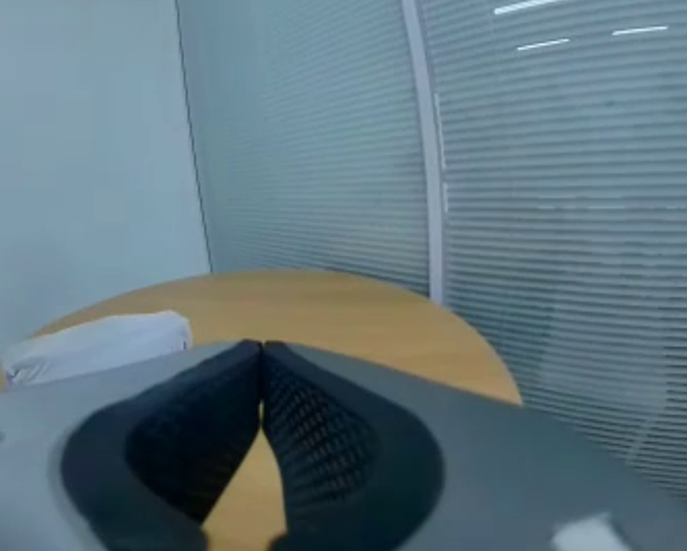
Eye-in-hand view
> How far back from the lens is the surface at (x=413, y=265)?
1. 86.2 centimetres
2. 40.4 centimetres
1.
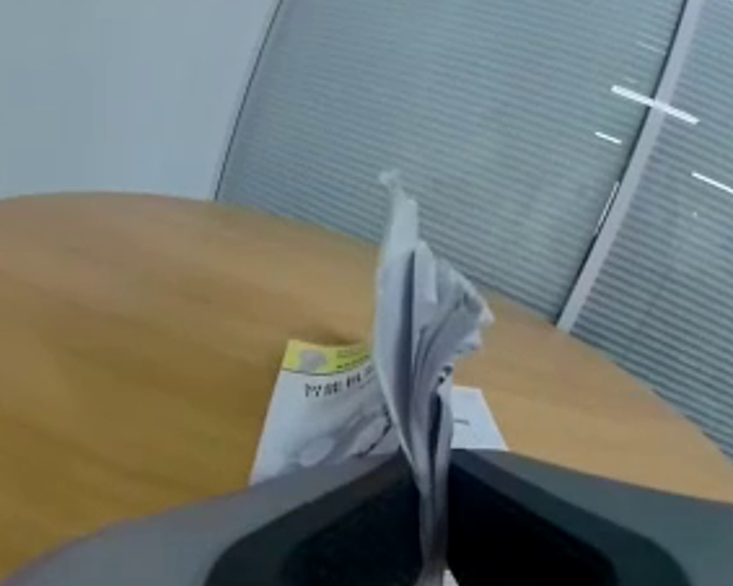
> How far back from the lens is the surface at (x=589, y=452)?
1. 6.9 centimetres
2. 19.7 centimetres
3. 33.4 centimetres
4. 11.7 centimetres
3.
